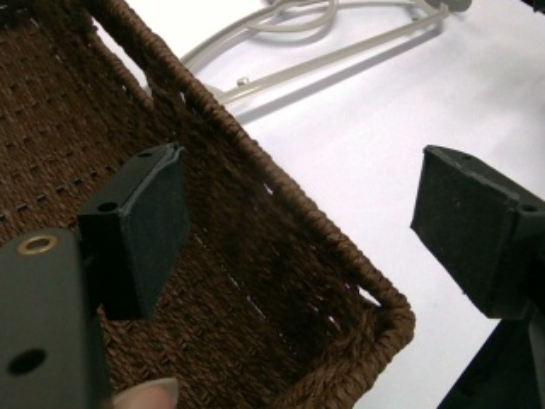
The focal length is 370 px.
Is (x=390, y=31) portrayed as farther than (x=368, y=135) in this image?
Yes

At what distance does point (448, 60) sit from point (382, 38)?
0.254 ft

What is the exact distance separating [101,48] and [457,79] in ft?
1.100

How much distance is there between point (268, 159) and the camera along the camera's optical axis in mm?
133

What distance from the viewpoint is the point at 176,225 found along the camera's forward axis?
0.105 metres

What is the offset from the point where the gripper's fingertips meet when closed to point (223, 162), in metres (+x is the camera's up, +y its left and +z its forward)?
(0.013, 0.027, 0.047)

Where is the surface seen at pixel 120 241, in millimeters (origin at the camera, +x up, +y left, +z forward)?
(-8, 32, 77)

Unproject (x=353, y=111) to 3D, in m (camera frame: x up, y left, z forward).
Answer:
(0.083, -0.072, 0.329)

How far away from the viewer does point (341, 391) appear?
9.6 centimetres

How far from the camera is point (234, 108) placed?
0.308 metres

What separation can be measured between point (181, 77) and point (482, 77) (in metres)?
0.363

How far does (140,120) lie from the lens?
22.1cm

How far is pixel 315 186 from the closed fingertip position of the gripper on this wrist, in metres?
0.175

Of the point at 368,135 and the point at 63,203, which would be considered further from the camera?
the point at 368,135

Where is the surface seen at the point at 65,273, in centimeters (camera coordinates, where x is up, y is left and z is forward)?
(-1.3, 3.7, 6.7)

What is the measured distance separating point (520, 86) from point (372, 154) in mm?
220

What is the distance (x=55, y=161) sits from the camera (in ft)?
0.826

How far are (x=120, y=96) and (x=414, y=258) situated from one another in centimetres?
22.6

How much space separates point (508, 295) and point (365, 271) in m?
0.040

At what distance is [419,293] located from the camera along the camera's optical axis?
0.249 meters

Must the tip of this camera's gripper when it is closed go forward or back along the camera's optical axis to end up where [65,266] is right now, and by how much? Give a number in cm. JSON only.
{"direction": "back", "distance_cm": 3.8}

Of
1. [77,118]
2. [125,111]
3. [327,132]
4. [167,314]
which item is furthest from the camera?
[327,132]

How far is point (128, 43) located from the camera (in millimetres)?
175

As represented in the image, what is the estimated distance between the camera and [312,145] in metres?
0.301

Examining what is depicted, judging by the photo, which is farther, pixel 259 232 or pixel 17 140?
pixel 17 140

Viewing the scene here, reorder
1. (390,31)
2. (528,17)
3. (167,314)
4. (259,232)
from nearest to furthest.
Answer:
(259,232) < (167,314) < (390,31) < (528,17)

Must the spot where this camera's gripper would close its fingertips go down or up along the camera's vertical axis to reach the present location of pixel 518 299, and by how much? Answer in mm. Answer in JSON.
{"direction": "down", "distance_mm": 26}
